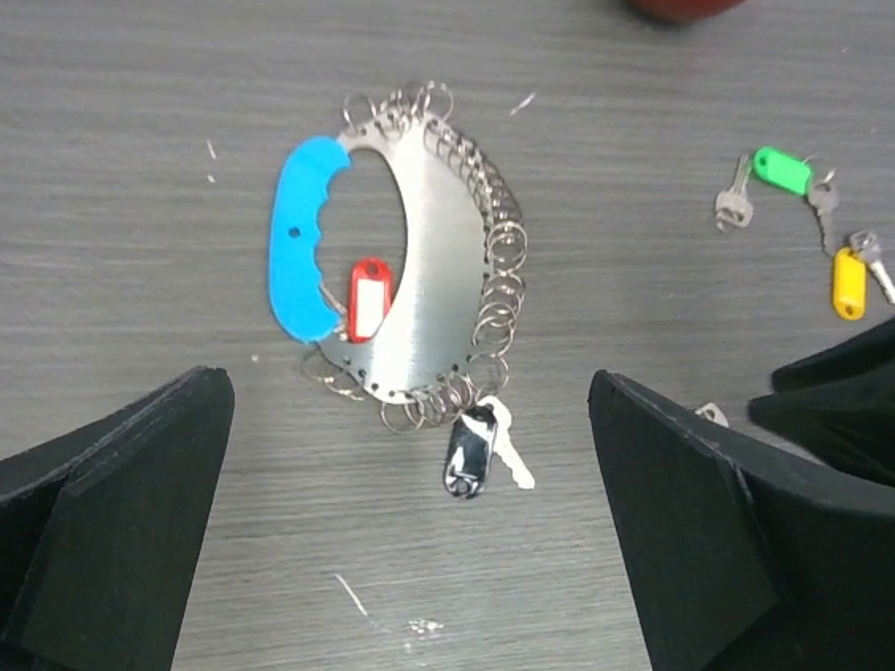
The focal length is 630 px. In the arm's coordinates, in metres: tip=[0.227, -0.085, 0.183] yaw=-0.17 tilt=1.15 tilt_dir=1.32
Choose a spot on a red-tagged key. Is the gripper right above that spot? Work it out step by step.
Red-tagged key: pixel (370, 275)
Going straight down, the gripper lands at: (354, 437)
Gap right in the image ≈ 0.007 m
Gap up in the image ≈ 0.085 m
Image right, in the arm's axes = (cos(yaw), sin(yaw)) = (cos(-0.17), sin(-0.17)) = (0.986, -0.169)
Image up, in the arm's axes = (-sin(yaw), cos(yaw)) = (0.169, 0.986)
Move = gap right × image right + gap up × image up = 0.007 × (0.986, -0.169) + 0.085 × (0.169, 0.986) = (0.021, 0.083) m
New position = tip + move = (0.227, -0.085) + (0.021, 0.083) = (0.248, -0.002) m
Distance to move = √(0.021² + 0.083²) = 0.086 m
Lined up (within 0.02 m)? 0.086 ≥ 0.02, so no
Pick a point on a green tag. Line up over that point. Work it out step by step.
Green tag: pixel (776, 168)
Going straight down, the gripper lands at: (354, 437)
Gap right in the image ≈ 0.265 m
Gap up in the image ≈ 0.169 m
Image right, in the arm's axes = (cos(yaw), sin(yaw)) = (cos(-0.17), sin(-0.17)) = (0.986, -0.169)
Image up, in the arm's axes = (-sin(yaw), cos(yaw)) = (0.169, 0.986)
Move = gap right × image right + gap up × image up = 0.265 × (0.986, -0.169) + 0.169 × (0.169, 0.986) = (0.290, 0.122) m
New position = tip + move = (0.227, -0.085) + (0.290, 0.122) = (0.517, 0.037) m
Distance to move = √(0.290² + 0.122²) = 0.315 m
Lined up already (within 0.02 m)? 0.315 ≥ 0.02, so no
